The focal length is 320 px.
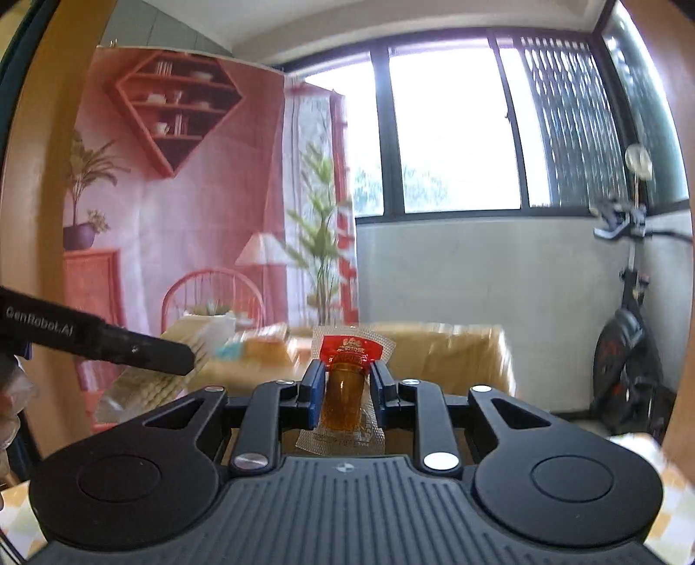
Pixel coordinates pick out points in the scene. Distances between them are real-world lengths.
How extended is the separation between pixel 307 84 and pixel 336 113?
0.215 m

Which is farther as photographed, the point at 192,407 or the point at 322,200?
the point at 322,200

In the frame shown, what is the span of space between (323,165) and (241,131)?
1.380 ft

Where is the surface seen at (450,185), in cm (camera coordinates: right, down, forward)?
(58.3, -56.9, 167.4)

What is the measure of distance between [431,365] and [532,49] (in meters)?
2.188

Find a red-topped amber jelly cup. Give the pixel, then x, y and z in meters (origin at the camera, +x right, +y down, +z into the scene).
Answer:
[348, 387], at (0.001, 0.040, 0.128)

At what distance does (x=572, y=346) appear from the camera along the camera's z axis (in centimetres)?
133.4

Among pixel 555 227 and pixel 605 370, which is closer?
pixel 605 370

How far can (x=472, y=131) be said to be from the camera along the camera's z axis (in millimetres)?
1592

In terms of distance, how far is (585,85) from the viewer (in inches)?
50.33

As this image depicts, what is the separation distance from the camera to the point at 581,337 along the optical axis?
1.309m

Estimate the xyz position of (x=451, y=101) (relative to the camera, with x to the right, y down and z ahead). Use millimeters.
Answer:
(625, -1105, 1612)

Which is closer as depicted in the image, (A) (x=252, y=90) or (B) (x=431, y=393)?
(B) (x=431, y=393)

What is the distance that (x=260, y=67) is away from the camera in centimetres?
114.0

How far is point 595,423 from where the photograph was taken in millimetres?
1091

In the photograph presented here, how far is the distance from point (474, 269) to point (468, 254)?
8.2cm

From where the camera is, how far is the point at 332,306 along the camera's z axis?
1444 mm

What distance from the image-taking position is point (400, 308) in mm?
1674
